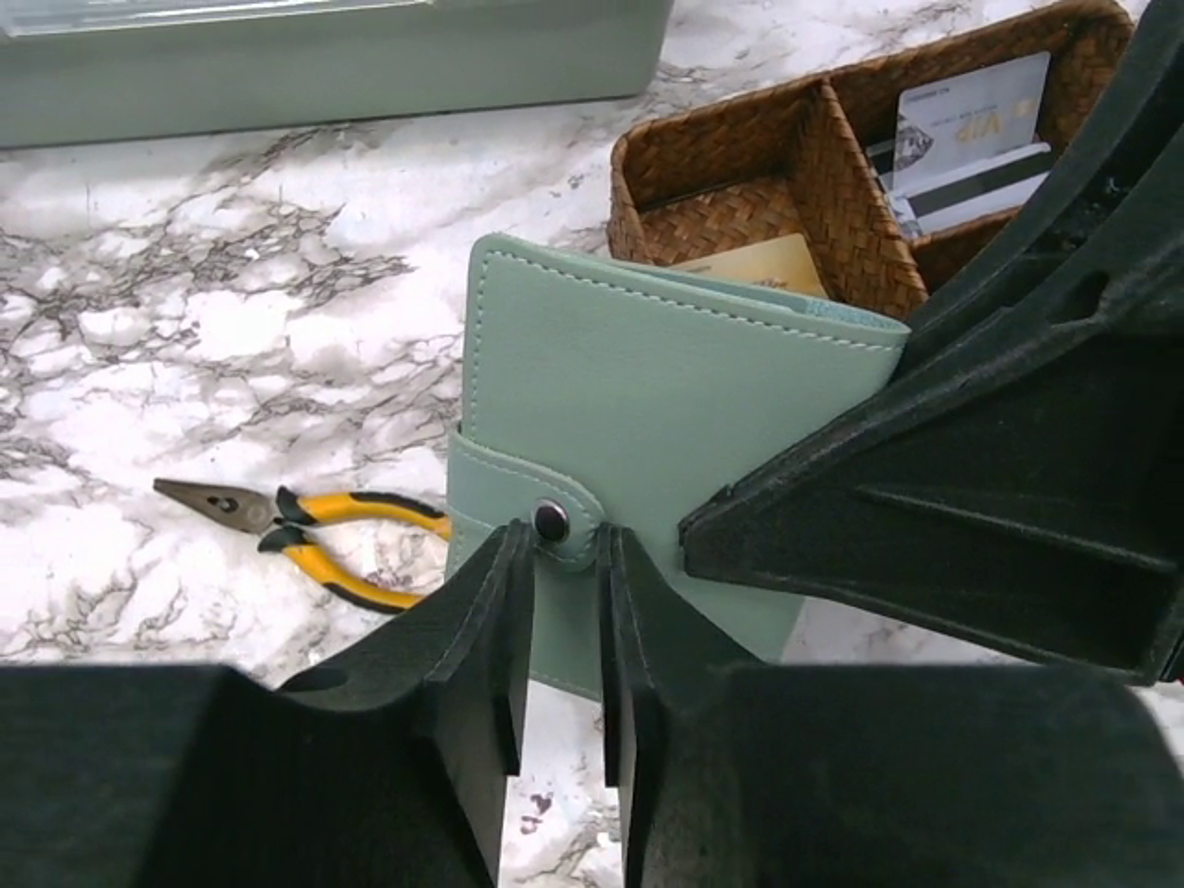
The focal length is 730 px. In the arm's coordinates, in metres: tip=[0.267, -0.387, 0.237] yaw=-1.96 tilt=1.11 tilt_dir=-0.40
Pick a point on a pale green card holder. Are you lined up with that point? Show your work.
Pale green card holder: pixel (631, 389)
Spot straight below the gripper: (565, 544)
Error right in the image ≈ 0.012 m
Error up in the image ≈ 0.026 m
Image right, in the arm's axes = (cos(yaw), sin(yaw)) = (cos(-1.96), sin(-1.96)) = (-0.379, -0.925)
Image up, in the arm's axes = (-sin(yaw), cos(yaw)) = (0.925, -0.379)
Move = error right × image right + error up × image up = 0.012 × (-0.379, -0.925) + 0.026 × (0.925, -0.379) = (0.020, -0.021) m
Goal = tip + move = (0.267, -0.387) + (0.020, -0.021) = (0.287, -0.408) m
Distance to move = √(0.020² + (-0.021)²) = 0.029 m
Lined up (within 0.02 m)? 0.029 ≥ 0.02, so no
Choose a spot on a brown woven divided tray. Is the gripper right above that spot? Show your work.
Brown woven divided tray: pixel (742, 171)
Spot straight below the gripper: (565, 544)
Error right in the image ≈ 0.090 m
Error up in the image ≈ 0.228 m
Image right, in the arm's axes = (cos(yaw), sin(yaw)) = (cos(-1.96), sin(-1.96)) = (-0.379, -0.925)
Image up, in the arm's axes = (-sin(yaw), cos(yaw)) = (0.925, -0.379)
Move = error right × image right + error up × image up = 0.090 × (-0.379, -0.925) + 0.228 × (0.925, -0.379) = (0.177, -0.170) m
Goal = tip + move = (0.267, -0.387) + (0.177, -0.170) = (0.444, -0.557) m
Distance to move = √(0.177² + (-0.170)²) = 0.245 m
Lined up (within 0.02 m)? 0.245 ≥ 0.02, so no
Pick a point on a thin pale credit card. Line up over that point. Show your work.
Thin pale credit card: pixel (955, 121)
Spot straight below the gripper: (565, 544)
Error right in the image ≈ 0.202 m
Error up in the image ≈ 0.246 m
Image right, in the arm's axes = (cos(yaw), sin(yaw)) = (cos(-1.96), sin(-1.96)) = (-0.379, -0.925)
Image up, in the arm's axes = (-sin(yaw), cos(yaw)) = (0.925, -0.379)
Move = error right × image right + error up × image up = 0.202 × (-0.379, -0.925) + 0.246 × (0.925, -0.379) = (0.151, -0.280) m
Goal = tip + move = (0.267, -0.387) + (0.151, -0.280) = (0.418, -0.667) m
Distance to move = √(0.151² + (-0.280)²) = 0.318 m
Lined up before moving (within 0.02 m)? 0.318 ≥ 0.02, so no
